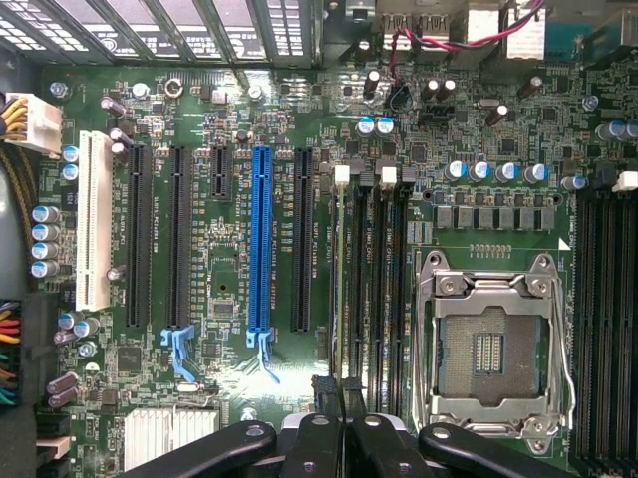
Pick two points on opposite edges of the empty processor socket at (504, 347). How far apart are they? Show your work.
Physical span ≈ 7.7 cm
Endpoints: (415, 345), (564, 350)
Span in the image = sqrt((564 - 415)^2 + (350 - 345)^2) = 149 px
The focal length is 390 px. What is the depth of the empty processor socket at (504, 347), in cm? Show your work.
Depth = focal length * physical span / span in the image = 390 * 7.7 / 149 = 20.2 cm
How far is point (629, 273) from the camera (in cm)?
19.9
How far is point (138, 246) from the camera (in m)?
0.196
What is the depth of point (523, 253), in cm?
20.1
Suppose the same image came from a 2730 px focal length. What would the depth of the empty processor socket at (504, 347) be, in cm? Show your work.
Depth = focal length * physical span / span in the image = 2730 * 7.7 / 149 = 141.1 cm
